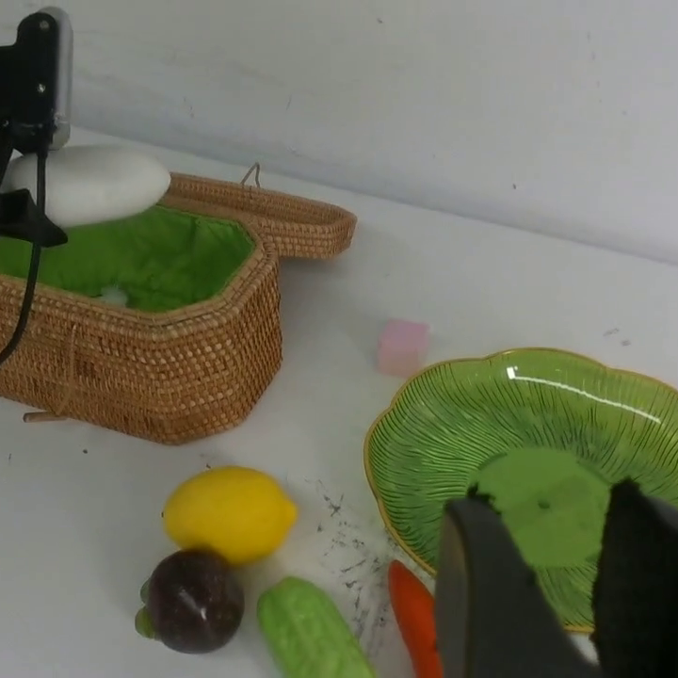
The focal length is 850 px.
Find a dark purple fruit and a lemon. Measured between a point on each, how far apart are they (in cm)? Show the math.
Dark purple fruit: at (192, 594), depth ≈ 51.3 cm
Lemon: at (230, 514), depth ≈ 56.0 cm
Gap in the image plane ≈ 4.6 cm
Depth gap = 56.0 - 51.3 = 4.7 cm
Distance = √(gap in the image plane² + depth gap²) = √(4.6² + 4.7²) = 6.6 cm
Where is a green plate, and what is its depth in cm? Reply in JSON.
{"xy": [536, 425], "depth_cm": 66.2}
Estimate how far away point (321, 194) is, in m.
0.970
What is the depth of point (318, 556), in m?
0.599
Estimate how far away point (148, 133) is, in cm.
109.4
